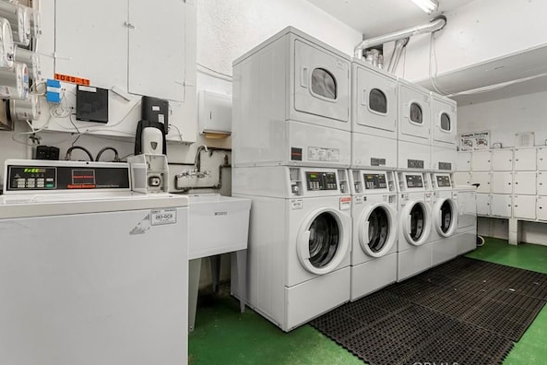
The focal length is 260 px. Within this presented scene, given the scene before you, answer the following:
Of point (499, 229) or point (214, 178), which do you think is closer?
point (214, 178)

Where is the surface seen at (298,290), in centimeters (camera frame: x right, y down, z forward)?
(18, 79, 195)

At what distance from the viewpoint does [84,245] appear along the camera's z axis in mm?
996

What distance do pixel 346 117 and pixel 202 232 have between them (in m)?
1.52

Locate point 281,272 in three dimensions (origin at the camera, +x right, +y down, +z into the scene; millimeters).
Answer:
(57, 659, 1949)

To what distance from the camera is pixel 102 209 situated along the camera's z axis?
1028 mm

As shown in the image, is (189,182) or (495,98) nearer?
(189,182)

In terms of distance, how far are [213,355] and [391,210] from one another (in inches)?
79.6

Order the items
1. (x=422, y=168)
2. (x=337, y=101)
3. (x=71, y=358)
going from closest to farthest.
(x=71, y=358)
(x=337, y=101)
(x=422, y=168)

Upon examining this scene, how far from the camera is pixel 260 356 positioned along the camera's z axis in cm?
169

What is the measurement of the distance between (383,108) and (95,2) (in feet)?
8.43

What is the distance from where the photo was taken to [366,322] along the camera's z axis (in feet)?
6.87

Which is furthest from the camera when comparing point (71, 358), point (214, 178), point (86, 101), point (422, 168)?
point (422, 168)

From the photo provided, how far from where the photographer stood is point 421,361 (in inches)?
65.9

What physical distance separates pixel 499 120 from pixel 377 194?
4.34 metres

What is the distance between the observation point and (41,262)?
928mm

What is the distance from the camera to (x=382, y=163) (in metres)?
2.68

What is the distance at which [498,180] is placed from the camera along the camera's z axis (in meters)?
4.79

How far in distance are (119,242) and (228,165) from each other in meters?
1.74

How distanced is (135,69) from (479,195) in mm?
5841

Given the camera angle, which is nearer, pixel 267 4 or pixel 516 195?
pixel 267 4

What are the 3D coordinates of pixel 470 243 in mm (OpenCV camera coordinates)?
(2982, 926, 4101)

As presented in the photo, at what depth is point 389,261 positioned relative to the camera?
2.73 m
